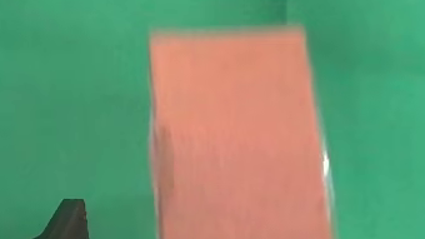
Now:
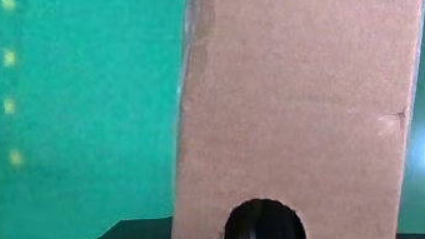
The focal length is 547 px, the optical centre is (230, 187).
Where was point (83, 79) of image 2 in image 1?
out of view
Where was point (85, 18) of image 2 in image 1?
[361, 219]
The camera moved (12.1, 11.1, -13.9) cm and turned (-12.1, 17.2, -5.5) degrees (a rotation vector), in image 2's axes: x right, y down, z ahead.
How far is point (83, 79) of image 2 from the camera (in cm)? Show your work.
Same point in image 1: out of view, so can't triangulate
Estimated depth ≈ 54.7 cm
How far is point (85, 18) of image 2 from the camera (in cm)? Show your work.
Same point in image 1: (361, 219)
Lens distortion: small
Corrected for the turn = (361, 219) rotated by (12.1, -17.2, 5.5) degrees = (196, 107)
Shift in x = 196 − 85 = 111 px
Pixels from centre = 196 − 230 = -34 px
Depth = (focal length × move right − pixels from centre × move ahead) / shift = (547 × 12.1 − (-34) × (-13.9)) / 111 = (6618.7 − 472.6) / 111 = 6146.1 / 111 = 55.4 cm
